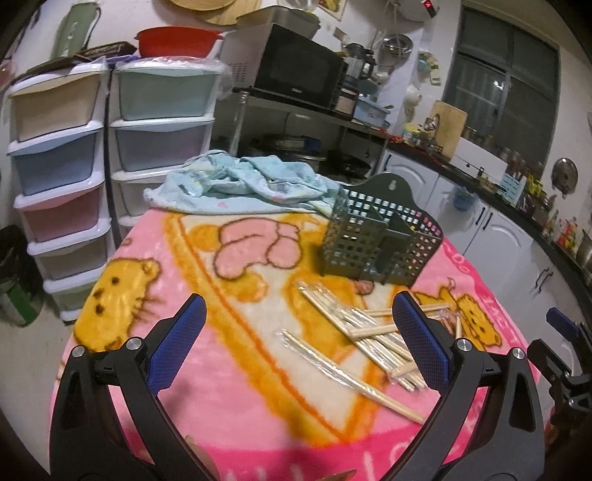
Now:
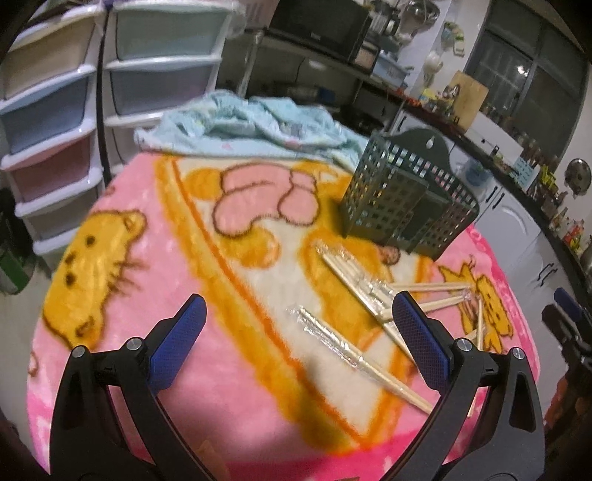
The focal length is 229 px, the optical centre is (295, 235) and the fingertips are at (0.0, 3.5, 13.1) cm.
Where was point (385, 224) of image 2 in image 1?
[356, 261]
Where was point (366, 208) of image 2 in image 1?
[338, 250]
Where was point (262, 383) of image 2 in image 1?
[253, 385]
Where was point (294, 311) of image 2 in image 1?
[279, 333]
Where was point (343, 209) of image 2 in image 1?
[322, 252]
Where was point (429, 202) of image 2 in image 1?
[392, 238]
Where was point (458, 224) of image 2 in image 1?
[426, 253]
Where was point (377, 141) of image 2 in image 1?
[342, 193]
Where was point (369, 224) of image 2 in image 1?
[343, 263]
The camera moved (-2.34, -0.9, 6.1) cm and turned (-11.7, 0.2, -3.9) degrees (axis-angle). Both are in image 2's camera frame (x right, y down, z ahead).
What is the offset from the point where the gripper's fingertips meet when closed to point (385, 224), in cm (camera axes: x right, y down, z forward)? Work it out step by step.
Same point in image 1: (356, 261)
Lens distortion: too large to triangulate
Depth: about 27.0 cm
Right of the camera: about 11.2 cm
Down from the camera: about -1.4 cm
From the fingertips = (right, down, depth) - fingertips = (11.2, -1.4, 27.0) - (0.0, 3.5, 13.1) = (11.2, -4.9, 13.9) cm
If I closed now, would that point be between the fingertips? no
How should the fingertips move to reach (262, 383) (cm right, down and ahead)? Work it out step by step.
Same point in image 1: (253, 385)
Lens distortion: too large to triangulate
Depth: about 13.8 cm
Right of the camera: about -2.4 cm
Down from the camera: about 10.6 cm
From the fingertips = (right, down, depth) - fingertips = (-2.4, 10.6, 13.8) - (0.0, 3.5, 13.1) = (-2.4, 7.1, 0.7) cm
If I closed now, would that point be between the fingertips? no
